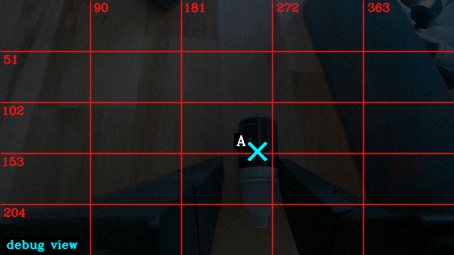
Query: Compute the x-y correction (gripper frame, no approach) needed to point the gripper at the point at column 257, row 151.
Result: Right by 1 mm / up by 10 mm.
